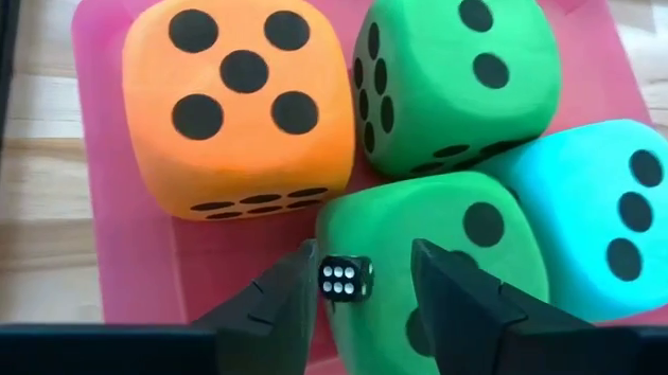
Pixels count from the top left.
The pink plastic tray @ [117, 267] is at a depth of 0.176 meters.
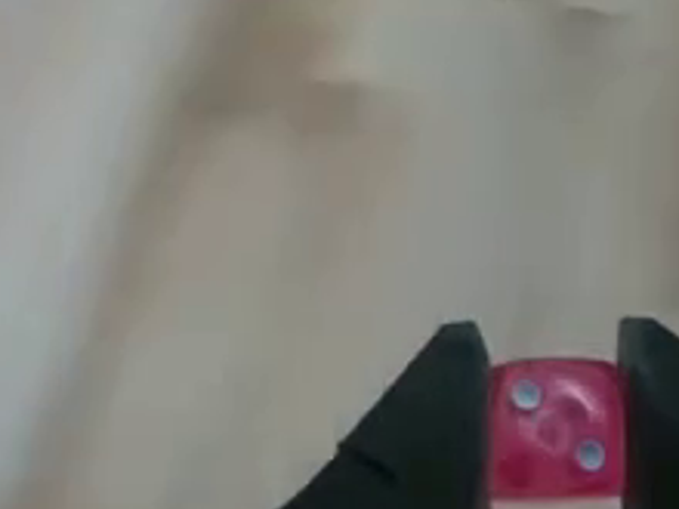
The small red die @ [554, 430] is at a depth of 0.099 meters.
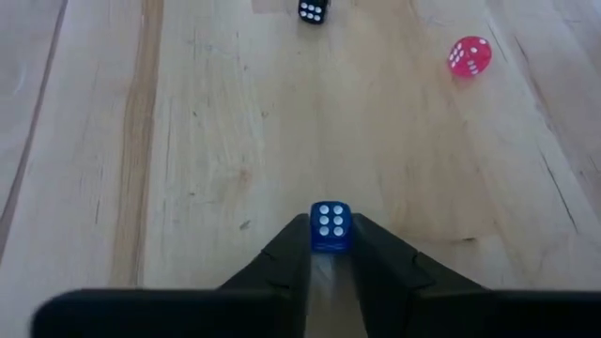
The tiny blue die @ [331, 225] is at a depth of 0.101 meters.
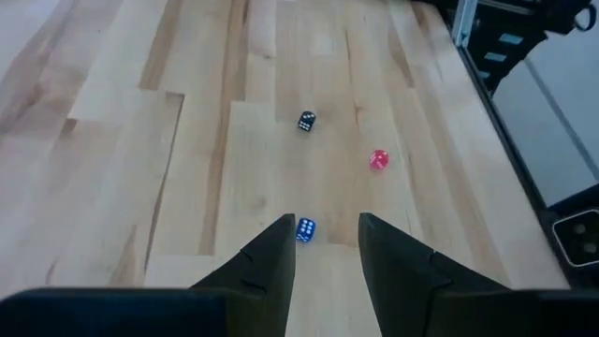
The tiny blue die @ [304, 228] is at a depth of 0.234 meters.
